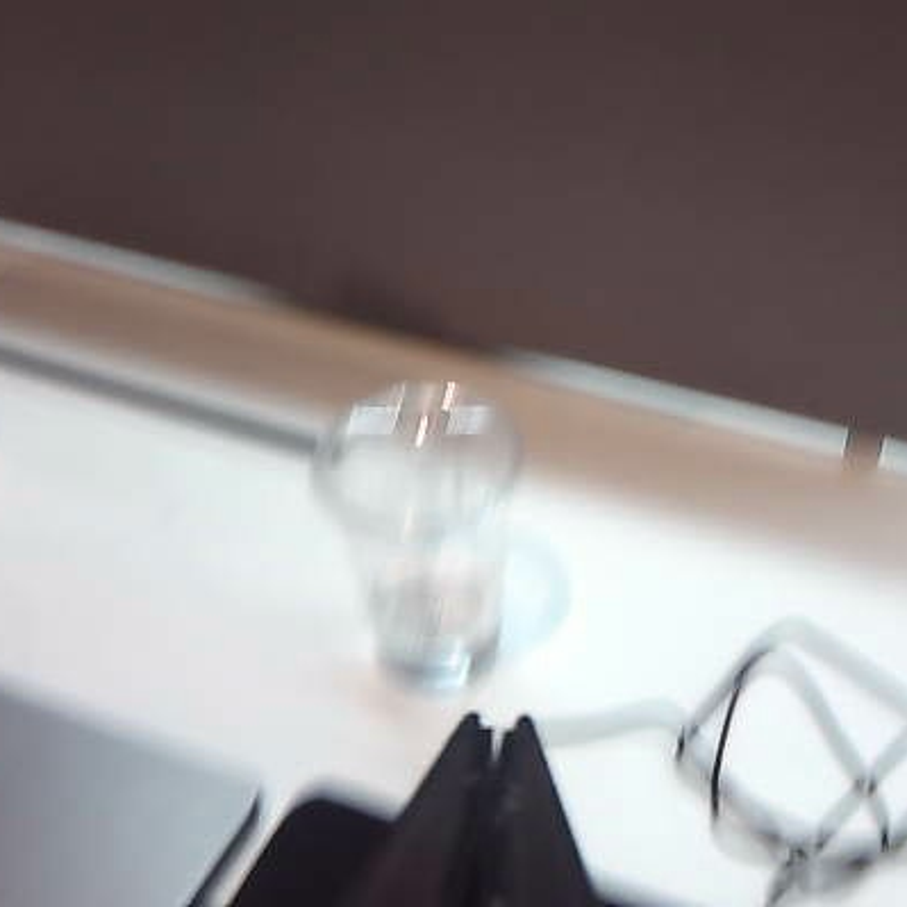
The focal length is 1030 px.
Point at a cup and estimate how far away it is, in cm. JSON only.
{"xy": [417, 464], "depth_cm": 46.6}
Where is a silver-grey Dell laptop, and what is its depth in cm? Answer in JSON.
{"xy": [3, 803], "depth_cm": 46.0}
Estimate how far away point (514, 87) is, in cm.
60.4
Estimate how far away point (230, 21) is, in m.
0.652
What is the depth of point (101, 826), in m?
0.452
